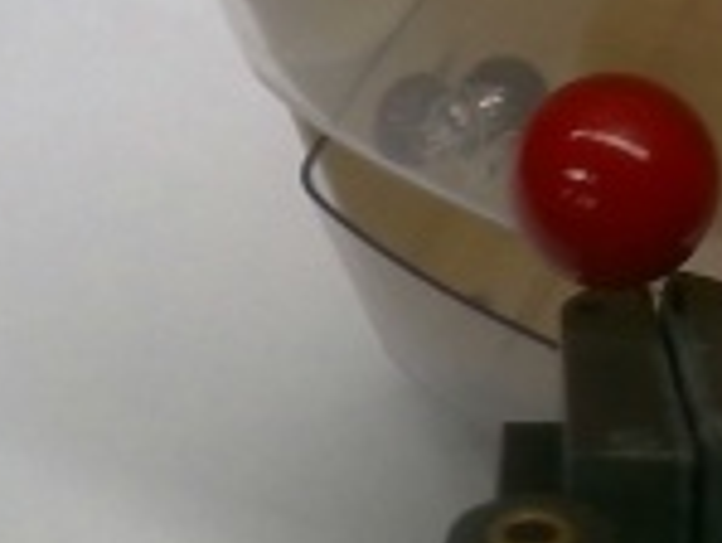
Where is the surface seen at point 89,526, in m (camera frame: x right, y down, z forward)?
(-0.055, 0.054, 0.232)

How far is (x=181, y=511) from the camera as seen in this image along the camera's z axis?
22.9 cm

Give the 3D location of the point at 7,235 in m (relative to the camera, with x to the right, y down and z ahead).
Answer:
(-0.084, -0.009, 0.277)

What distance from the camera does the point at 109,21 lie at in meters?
0.307

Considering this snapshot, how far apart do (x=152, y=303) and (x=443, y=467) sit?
82mm

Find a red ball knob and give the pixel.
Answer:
(622,176)

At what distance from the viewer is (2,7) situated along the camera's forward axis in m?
0.318

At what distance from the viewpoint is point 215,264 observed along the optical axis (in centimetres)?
25.9

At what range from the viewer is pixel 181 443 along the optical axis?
0.779 ft

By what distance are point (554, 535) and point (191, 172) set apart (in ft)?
0.700

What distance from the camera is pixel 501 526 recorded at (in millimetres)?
74

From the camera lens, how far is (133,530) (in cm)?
23.0

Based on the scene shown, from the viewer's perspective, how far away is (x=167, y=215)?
10.59 inches
